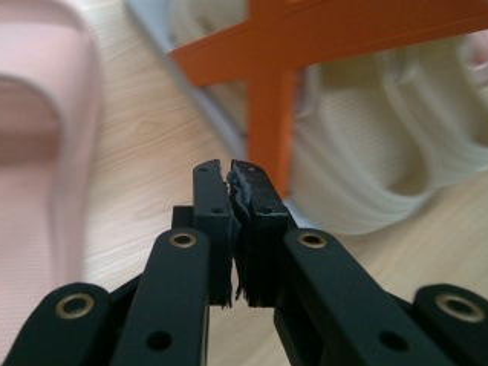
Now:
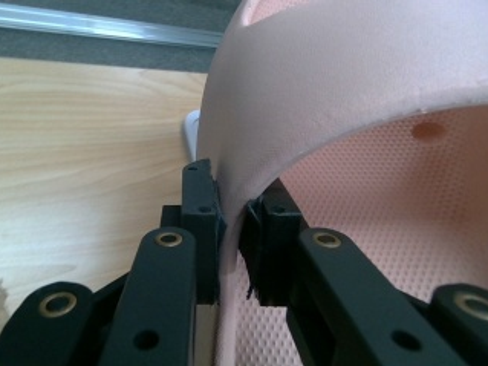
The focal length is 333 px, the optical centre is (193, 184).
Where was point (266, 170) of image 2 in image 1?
moved
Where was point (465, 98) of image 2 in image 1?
moved
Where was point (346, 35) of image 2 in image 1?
out of view
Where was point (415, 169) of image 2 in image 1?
out of view
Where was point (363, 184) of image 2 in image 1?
out of view
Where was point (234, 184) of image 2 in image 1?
moved
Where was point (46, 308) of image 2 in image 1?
on the gripper
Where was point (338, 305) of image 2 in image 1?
on the gripper
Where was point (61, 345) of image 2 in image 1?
on the gripper
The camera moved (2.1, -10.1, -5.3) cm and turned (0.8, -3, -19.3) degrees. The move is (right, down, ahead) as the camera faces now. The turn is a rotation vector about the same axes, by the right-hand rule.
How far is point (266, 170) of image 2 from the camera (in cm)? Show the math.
Match in image 1: it moved, so can't triangulate
Depth ≈ 8.2 cm
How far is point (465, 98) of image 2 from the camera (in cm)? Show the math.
Match in image 1: it moved, so can't triangulate
Depth ≈ 6.6 cm
